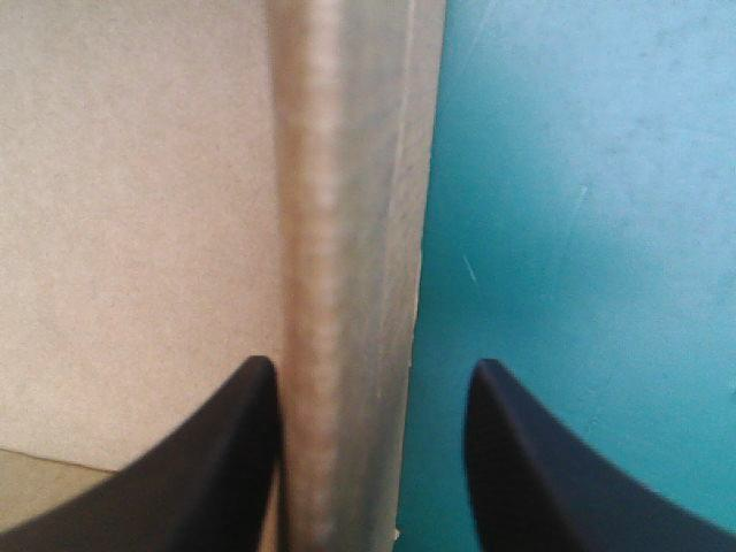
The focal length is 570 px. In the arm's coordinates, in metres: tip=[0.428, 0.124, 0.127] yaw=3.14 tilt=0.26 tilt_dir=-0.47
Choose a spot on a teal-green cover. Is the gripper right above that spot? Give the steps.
Teal-green cover: at (579, 246)
Where the gripper would land: (403, 331)
Error right in the picture ≈ 0.044 m
Error up in the picture ≈ 0.027 m
Picture right, in the arm's axes = (cos(yaw), sin(yaw)) = (cos(3.14), sin(3.14)) = (-1.000, 0.002)
Picture up, in the arm's axes = (-sin(yaw), cos(yaw)) = (-0.002, -1.000)
Move = error right × picture right + error up × picture up = 0.044 × (-1.000, 0.002) + 0.027 × (-0.002, -1.000) = (-0.044, -0.027) m
New position = tip + move = (0.428, 0.124) + (-0.044, -0.027) = (0.384, 0.097) m
Distance to move = √((-0.044)² + (-0.027)²) = 0.052 m
Lined up (within 0.02 m)? 0.052 ≥ 0.02, so no
